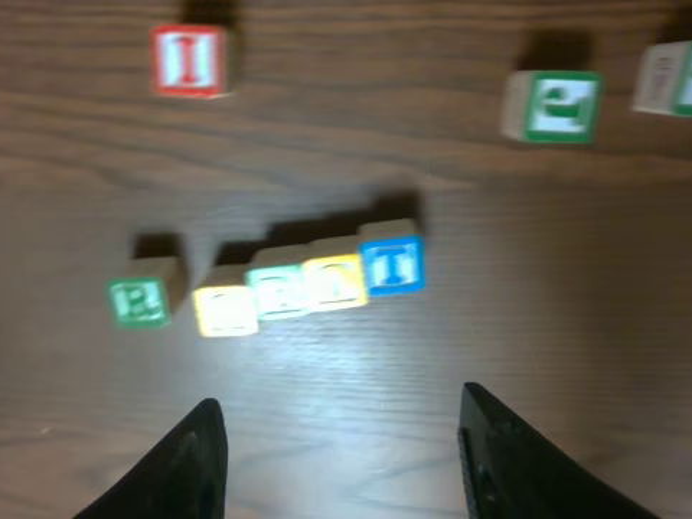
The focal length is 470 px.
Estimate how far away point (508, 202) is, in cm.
25.4
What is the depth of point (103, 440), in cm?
33.4
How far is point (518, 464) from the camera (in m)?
0.064
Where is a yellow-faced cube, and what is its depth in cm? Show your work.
Position in the image: (335, 278)
Opposite edges: (328, 240), (338, 308)
Apparent size = √((338 - 328)² + (308 - 240)²) = 69 px
Real size ≈ 3.7 cm
Depth = focal length · real size / apparent size = 470 · 3.7 / 69 = 25.2 cm
